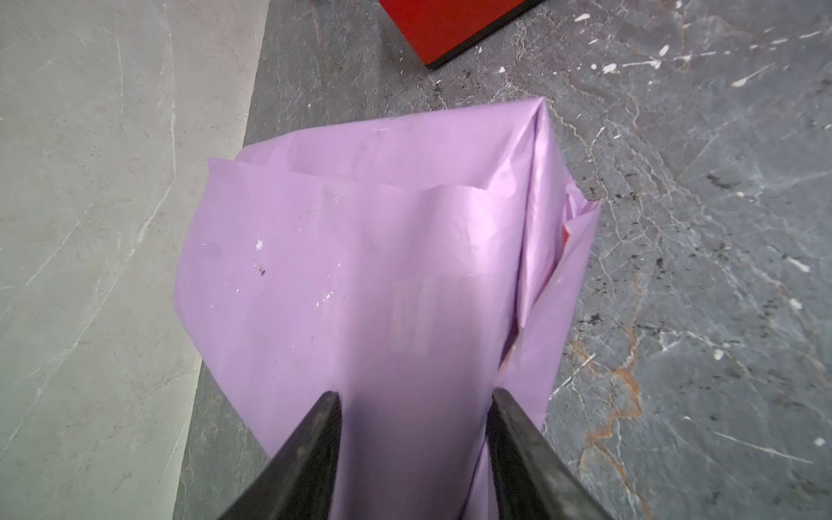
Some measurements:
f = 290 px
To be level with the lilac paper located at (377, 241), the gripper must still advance 0.028 m.
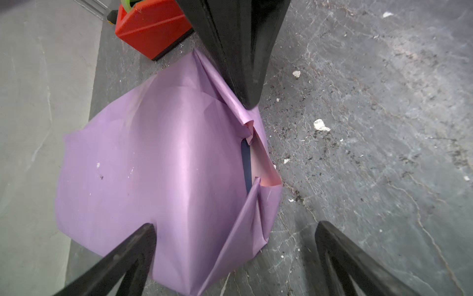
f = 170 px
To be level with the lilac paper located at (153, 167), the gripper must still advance 0.024 m.
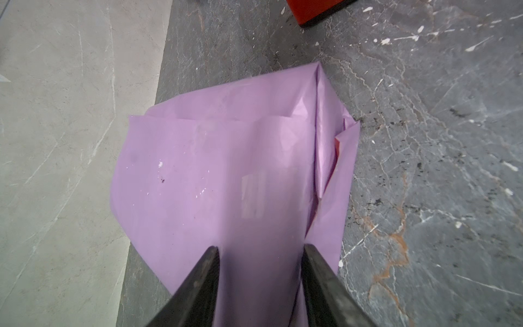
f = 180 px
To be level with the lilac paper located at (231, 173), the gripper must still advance 0.024 m.
